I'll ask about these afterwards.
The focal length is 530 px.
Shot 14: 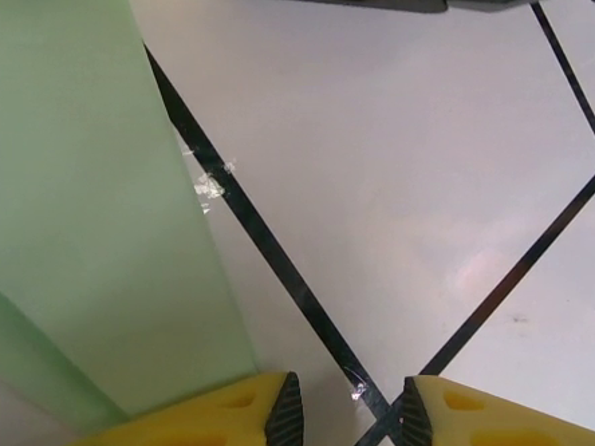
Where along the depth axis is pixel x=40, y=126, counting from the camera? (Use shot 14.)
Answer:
8.4 centimetres
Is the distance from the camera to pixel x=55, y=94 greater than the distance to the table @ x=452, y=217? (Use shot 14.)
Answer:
No
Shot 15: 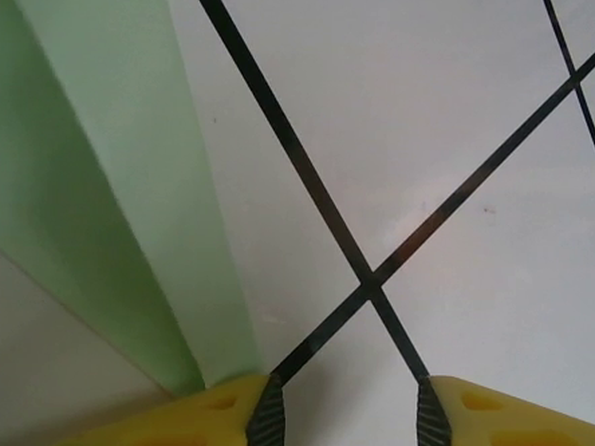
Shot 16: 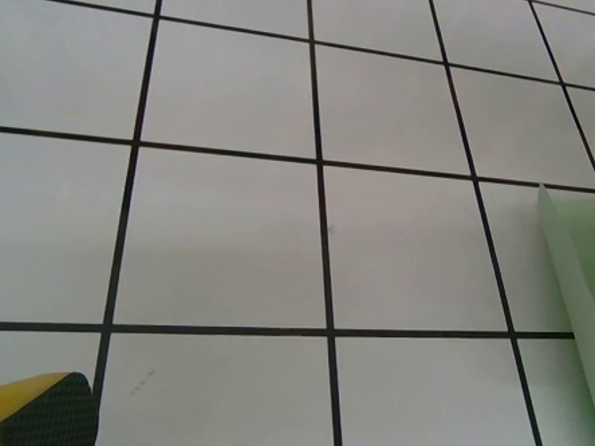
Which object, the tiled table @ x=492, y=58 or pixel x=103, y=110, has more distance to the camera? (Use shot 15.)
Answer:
The tiled table @ x=492, y=58
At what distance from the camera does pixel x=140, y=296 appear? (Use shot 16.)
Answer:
24.5 centimetres
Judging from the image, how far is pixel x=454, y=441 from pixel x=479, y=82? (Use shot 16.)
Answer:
24.7 centimetres
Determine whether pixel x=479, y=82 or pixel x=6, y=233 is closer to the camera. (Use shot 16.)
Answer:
Pixel x=6, y=233
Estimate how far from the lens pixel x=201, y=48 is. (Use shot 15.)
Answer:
9.2 centimetres
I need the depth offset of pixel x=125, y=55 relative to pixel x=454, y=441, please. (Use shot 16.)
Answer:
7.3 centimetres
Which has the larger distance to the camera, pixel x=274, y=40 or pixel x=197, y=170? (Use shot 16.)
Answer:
Pixel x=274, y=40
